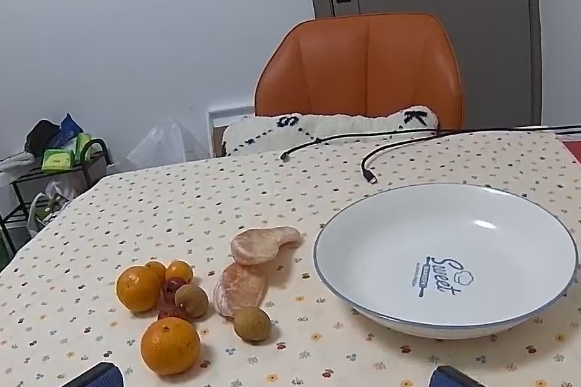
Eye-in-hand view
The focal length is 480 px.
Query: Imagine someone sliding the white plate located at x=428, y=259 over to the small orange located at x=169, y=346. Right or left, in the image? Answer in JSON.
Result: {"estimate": "left"}
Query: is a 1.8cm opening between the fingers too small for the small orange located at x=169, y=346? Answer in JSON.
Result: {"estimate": true}
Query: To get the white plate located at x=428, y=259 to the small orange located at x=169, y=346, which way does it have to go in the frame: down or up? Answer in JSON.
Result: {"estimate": "down"}
